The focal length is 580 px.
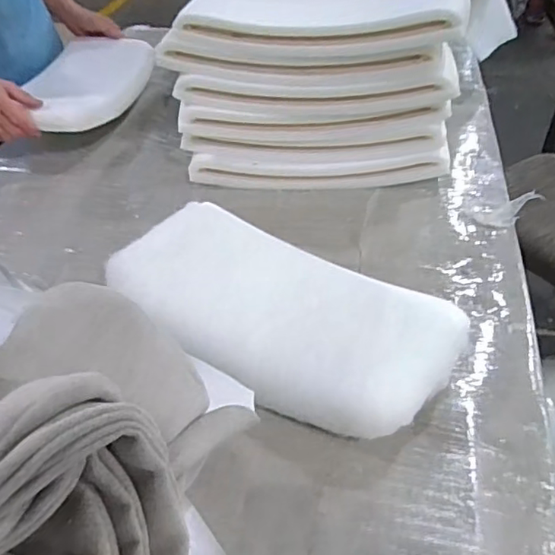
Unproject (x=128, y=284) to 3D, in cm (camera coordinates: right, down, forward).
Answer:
(-19.9, 1.0, 77.1)

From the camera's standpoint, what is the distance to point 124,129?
1228 mm

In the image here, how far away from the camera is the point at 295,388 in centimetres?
65.5

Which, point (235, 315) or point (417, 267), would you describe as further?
point (417, 267)

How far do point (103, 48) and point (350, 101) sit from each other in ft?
2.131

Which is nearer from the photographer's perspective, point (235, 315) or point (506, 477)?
point (506, 477)

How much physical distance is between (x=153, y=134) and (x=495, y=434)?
0.884 metres

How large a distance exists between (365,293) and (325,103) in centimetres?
38.9

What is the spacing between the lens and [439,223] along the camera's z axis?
932 millimetres

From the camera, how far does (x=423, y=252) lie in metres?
0.885

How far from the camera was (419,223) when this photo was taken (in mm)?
932

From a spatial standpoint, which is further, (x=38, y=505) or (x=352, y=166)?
(x=352, y=166)

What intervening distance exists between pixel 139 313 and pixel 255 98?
0.613m

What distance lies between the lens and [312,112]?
3.137 feet

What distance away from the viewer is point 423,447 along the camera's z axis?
0.640 meters

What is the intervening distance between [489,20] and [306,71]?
59.6cm

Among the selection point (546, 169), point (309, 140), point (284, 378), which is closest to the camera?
point (284, 378)

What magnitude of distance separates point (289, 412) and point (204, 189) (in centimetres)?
50.2

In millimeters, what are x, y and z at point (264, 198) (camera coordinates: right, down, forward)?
(-23, -134, 981)

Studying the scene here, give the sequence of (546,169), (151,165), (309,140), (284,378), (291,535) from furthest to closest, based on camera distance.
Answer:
(546,169), (151,165), (309,140), (284,378), (291,535)

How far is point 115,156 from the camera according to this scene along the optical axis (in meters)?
1.130

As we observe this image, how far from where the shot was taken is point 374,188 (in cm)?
100.0

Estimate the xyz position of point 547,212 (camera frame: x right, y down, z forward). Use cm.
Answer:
(65.4, -15.7, 139.5)
